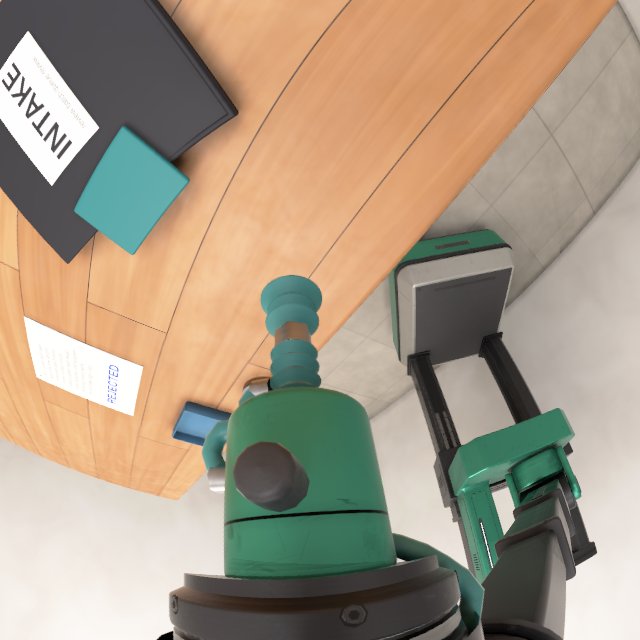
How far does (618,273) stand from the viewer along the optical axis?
2.982 feet

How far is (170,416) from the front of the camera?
0.517m

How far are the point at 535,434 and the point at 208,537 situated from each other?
1802mm

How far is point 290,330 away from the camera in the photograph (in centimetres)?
10.3

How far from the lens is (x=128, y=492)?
1.379 meters

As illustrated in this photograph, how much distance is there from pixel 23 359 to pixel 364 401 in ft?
5.892

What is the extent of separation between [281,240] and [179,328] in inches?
7.12

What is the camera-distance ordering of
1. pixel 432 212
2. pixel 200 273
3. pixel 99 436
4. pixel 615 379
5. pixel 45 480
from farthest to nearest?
1. pixel 45 480
2. pixel 615 379
3. pixel 99 436
4. pixel 200 273
5. pixel 432 212

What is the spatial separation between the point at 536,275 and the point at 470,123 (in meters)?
1.458

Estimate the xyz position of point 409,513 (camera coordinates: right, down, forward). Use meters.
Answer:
(0.503, 1.087, 1.461)

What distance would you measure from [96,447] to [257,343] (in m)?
0.640

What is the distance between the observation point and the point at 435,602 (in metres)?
0.033

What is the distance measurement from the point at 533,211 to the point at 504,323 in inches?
23.93

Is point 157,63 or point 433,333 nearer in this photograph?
point 157,63

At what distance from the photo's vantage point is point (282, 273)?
0.329 metres

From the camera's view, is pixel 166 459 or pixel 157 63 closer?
pixel 157 63

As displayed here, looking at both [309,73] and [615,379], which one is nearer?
[309,73]

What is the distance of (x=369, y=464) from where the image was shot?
0.064 metres

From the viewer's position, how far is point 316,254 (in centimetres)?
31.7

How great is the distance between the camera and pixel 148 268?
30.5cm

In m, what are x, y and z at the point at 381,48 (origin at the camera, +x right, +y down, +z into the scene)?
(0.050, -0.221, 0.181)

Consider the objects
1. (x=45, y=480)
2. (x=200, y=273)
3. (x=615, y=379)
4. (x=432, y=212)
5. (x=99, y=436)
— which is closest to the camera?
(x=432, y=212)

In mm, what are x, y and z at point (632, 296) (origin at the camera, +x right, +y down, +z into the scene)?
(1315, -99, 829)
